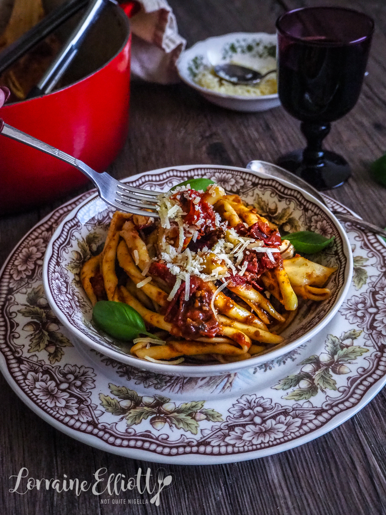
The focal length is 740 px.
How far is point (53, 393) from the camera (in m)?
0.424
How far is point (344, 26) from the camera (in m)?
0.589
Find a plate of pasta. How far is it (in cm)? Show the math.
Location: (200, 273)
Endpoints: (45, 286), (351, 260)
Size in the image = √((351 - 45)² + (286 - 260)²) = 307 px
Actual size ≈ 19.1 cm
Distance from the camera = focal length × actual size / size in the image = 740 × 19.1 / 307 = 46.0 cm
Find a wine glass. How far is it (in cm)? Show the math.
Location: (320, 83)
Endpoints: (314, 186), (325, 7)
Size in the image = √((325 - 314)² + (186 - 7)²) = 179 px
Actual size ≈ 13.9 cm
Distance from the camera = focal length × actual size / size in the image = 740 × 13.9 / 179 = 57.5 cm
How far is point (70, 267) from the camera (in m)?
0.480
